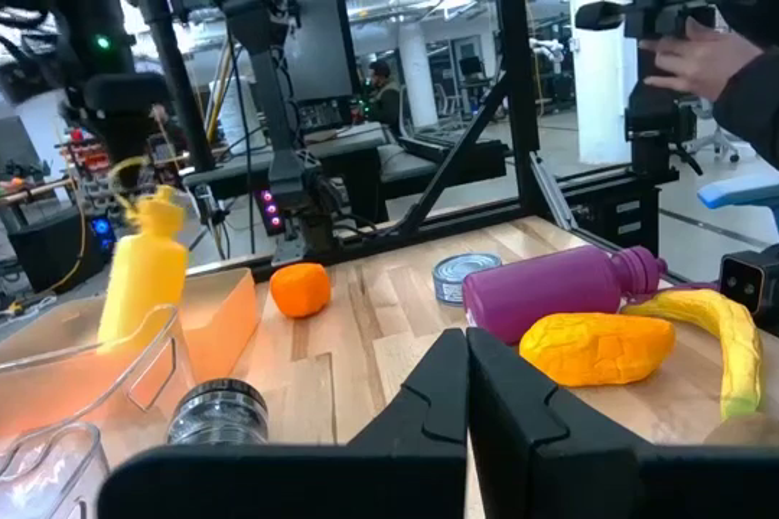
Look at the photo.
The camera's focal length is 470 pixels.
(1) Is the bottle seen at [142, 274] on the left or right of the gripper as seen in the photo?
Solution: Left, as far as I can tell.
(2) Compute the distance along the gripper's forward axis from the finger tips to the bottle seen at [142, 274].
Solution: 0.322 metres or so.
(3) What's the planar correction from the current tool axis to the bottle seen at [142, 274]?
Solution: You'd move 0.285 metres to the left and 0.108 metres down.
